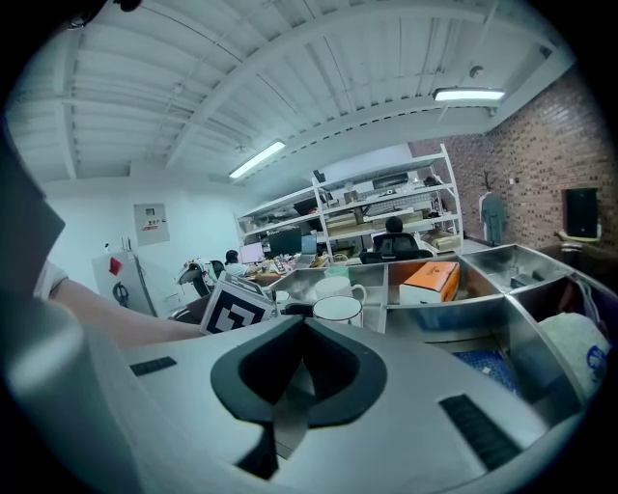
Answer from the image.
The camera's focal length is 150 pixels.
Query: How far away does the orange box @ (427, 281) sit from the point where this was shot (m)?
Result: Maybe 0.24 metres.
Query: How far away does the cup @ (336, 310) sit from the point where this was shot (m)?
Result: Maybe 0.23 metres.
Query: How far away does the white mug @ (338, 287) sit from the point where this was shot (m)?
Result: Maybe 0.30 metres.
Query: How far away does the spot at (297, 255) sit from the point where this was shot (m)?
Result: Maybe 2.10 metres.
